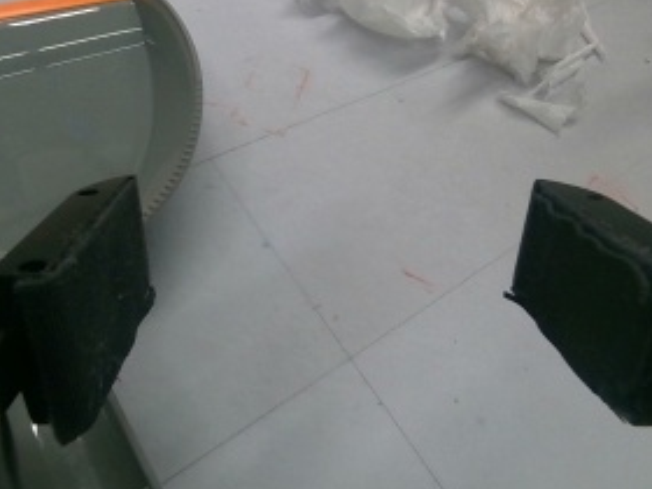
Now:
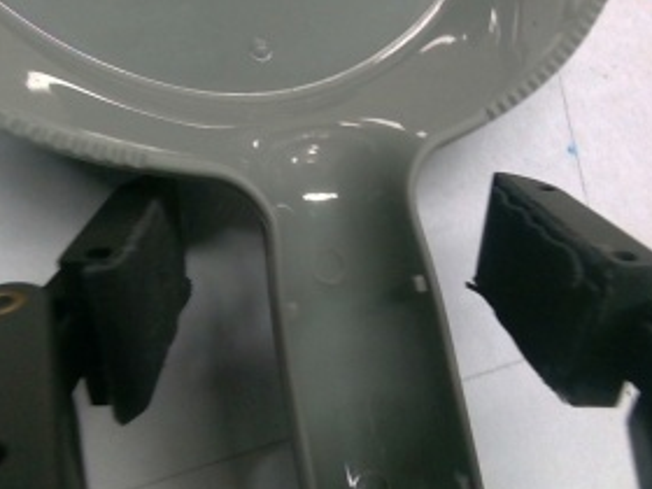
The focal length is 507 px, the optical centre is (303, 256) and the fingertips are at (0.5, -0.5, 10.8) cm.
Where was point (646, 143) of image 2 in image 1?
[324, 221]
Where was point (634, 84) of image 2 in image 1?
[301, 188]
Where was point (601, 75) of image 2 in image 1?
[273, 190]
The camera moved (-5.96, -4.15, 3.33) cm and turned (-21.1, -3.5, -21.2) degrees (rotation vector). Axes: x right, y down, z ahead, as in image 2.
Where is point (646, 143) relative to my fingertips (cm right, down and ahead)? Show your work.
In image 1: (324, 221)
Lens distortion: small
Without the rotation = (324, 221) rotated by (21.1, 3.5, 21.2) degrees = (408, 41)
Disparity in x = 408 - 646 = -238 px
Pixels from centre = 408 - 303 = 105 px
Depth = (focal length × move right - pixels from centre × move ahead) / disparity = (507 × (-5.96) - 105 × 3.33) / (-238) = (-3021.72 - 349.65) / (-238) = -3371.37 / (-238) = 14.2 cm
Right of the camera = (x - centre x) × depth / focal length = (646 - 303) × 14.2 / 507 = 9.6 cm
Down from the camera = (y - centre y) × depth / focal length = (143 - 256) × 14.2 / 507 = -3.2 cm
Offset = (right, down, depth) - fingertips = (9.6, -3.2, 14.2) - (0.5, -0.5, 10.8) = (9.1, -2.7, 3.4) cm
Would the fingertips close on that exact spot? no
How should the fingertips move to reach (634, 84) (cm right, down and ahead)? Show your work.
In image 1: (301, 188)
Lens distortion: small
Without the rotation = (301, 188) rotated by (21.1, 3.5, 21.2) degrees = (399, -7)
Disparity in x = 399 - 634 = -235 px
Pixels from centre = 399 - 303 = 96 px
Depth = (focal length × move right - pixels from centre × move ahead) / disparity = (507 × (-5.96) - 96 × 3.33) / (-235) = (-3021.72 - 319.68) / (-235) = -3341.4 / (-235) = 14.2 cm
Right of the camera ≈ 9.4 cm
Down from the camera ≈ -4.9 cm
Offset = (right, down, depth) - fingertips = (9.4, -4.9, 14.2) - (0.5, -0.5, 10.8) = (8.9, -4.4, 3.4) cm
Would the fingertips close on that exact spot? no
